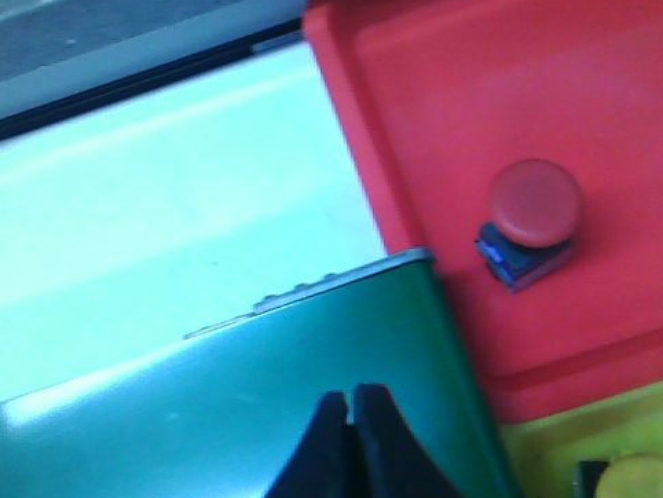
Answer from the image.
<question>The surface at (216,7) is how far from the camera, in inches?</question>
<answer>13.8 in, roughly.</answer>
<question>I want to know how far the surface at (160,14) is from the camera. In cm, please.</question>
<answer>34.4 cm.</answer>
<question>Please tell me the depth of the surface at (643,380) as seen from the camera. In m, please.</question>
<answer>I'd estimate 0.289 m.</answer>
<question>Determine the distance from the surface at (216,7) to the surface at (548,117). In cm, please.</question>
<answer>I get 18.4 cm.</answer>
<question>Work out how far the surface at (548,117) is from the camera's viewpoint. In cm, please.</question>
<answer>36.6 cm or so.</answer>
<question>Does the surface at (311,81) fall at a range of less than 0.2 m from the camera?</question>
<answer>no</answer>
